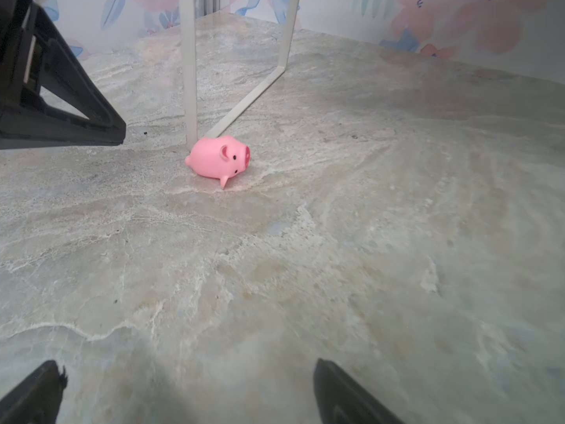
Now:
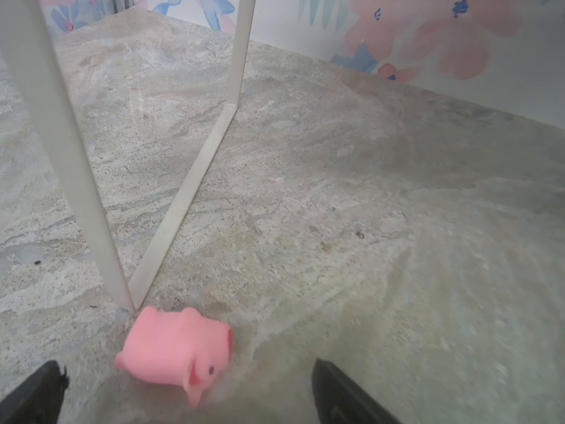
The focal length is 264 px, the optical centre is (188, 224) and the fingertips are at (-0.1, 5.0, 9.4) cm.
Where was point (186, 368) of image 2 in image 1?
[220, 149]
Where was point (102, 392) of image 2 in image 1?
[175, 180]
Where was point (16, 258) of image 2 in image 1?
[134, 131]
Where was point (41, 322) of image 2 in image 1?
[146, 154]
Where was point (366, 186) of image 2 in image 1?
[371, 114]
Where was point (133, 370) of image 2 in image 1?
[192, 164]
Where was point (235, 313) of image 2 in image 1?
[255, 161]
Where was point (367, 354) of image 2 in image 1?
[335, 185]
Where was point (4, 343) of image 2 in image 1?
[128, 160]
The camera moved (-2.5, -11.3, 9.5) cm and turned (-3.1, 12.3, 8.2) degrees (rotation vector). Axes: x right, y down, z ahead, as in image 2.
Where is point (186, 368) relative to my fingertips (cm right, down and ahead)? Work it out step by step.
Same point in image 1: (220, 149)
Lens distortion: small, but non-square pixels can throw off triangulation
Depth by eye ~ 10.1 cm
Right of the camera ~ -0.1 cm
Down from the camera ~ 5.2 cm
Offset = (right, down, depth) - fingertips = (-0.1, 5.2, 10.1) - (-0.1, 5.0, 9.4) = (0.0, 0.2, 0.7) cm
Is that point where the fingertips would close? maybe
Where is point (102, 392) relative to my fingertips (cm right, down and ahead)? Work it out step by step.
Same point in image 1: (175, 180)
Lens distortion: small
Without the rotation = (175, 180) rotated by (3.1, -12.3, -8.2) degrees = (109, 170)
Parallax in y = 170 - 392 = -222 px
Pixels from centre = 170 - 224 = -54 px
Depth = (focal length * move down - pixels from centre * move ahead) / parallax = (264 * (-11.3) - (-54) * 9.5) / (-222) = (-2983.2 - (-513)) / (-222) = -2470.2 / (-222) = 11.1 cm
Right of the camera ~ -3.6 cm
Down from the camera ~ 6.6 cm
Offset = (right, down, depth) - fingertips = (-3.6, 6.6, 11.1) - (-0.1, 5.0, 9.4) = (-3.5, 1.6, 1.7) cm
Is that point where the fingertips would close? no
